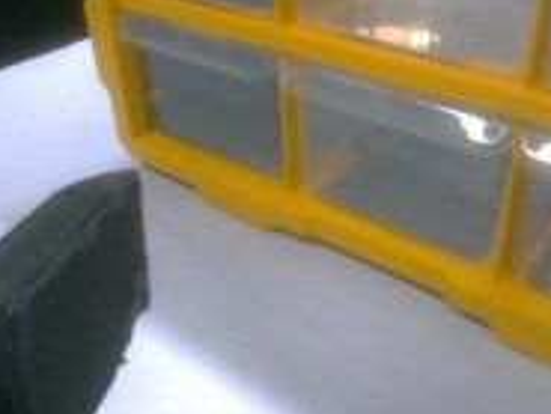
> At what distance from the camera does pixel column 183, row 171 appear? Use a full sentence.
The range from the camera to pixel column 183, row 171 is 39.1 cm.
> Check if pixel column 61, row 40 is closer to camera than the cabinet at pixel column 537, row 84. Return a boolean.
False
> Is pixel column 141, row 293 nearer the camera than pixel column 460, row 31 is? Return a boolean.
True
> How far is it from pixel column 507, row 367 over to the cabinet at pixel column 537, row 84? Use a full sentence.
The estimated distance from the cabinet at pixel column 537, row 84 to pixel column 507, row 367 is 12.4 cm.
